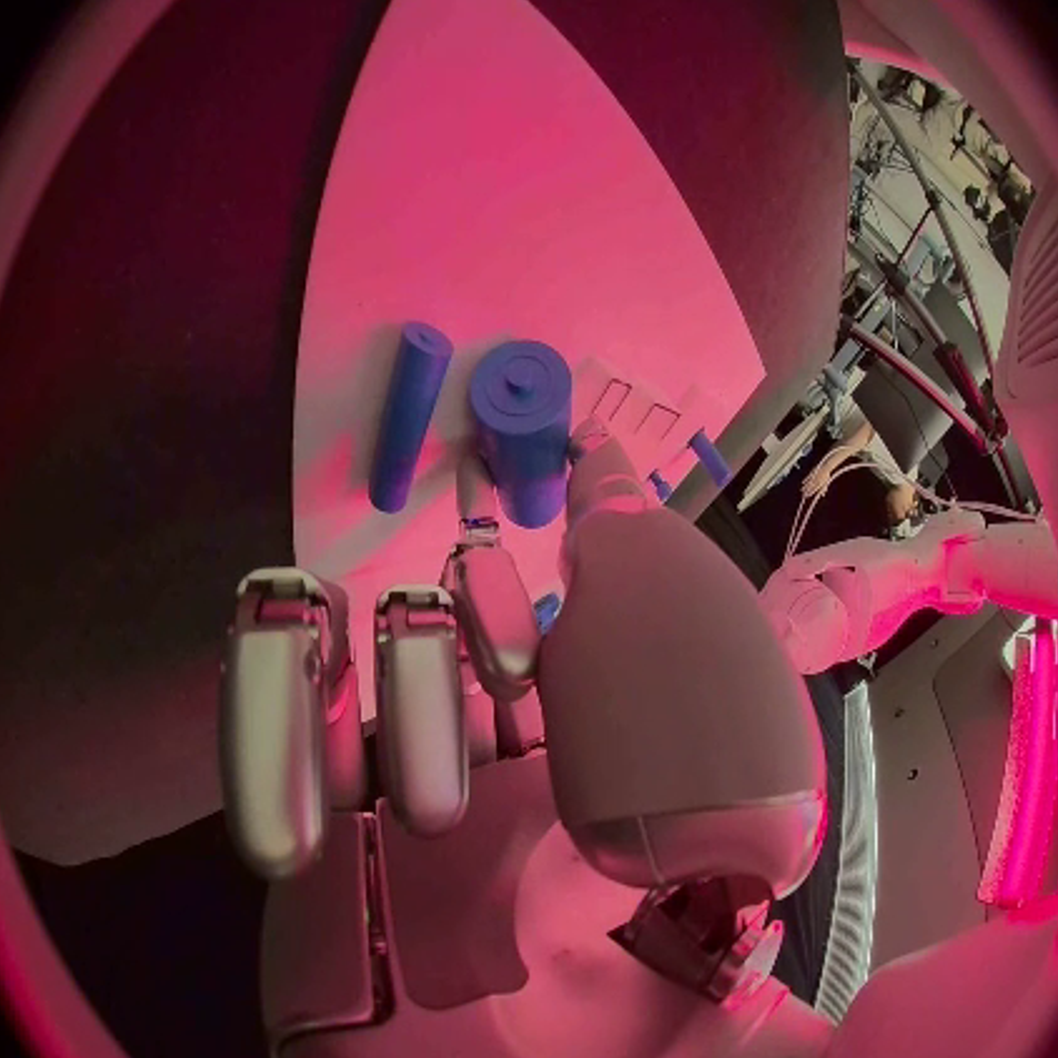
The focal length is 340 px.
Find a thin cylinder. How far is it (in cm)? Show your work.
Position in the image: (409, 414)
Opposite edges: (377, 508), (432, 327)
Apparent span = sqrt((432 - 377)^2 + (508 - 327)^2) = 189 px
Physical span ≈ 5.0 cm
Distance from the camera = focal length * physical span / apparent span = 340 * 5.0 / 189 = 9.0 cm
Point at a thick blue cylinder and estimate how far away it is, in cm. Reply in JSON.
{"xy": [525, 424], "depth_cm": 10.3}
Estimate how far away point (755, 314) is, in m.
0.20
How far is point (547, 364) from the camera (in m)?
0.11
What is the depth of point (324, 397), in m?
0.08
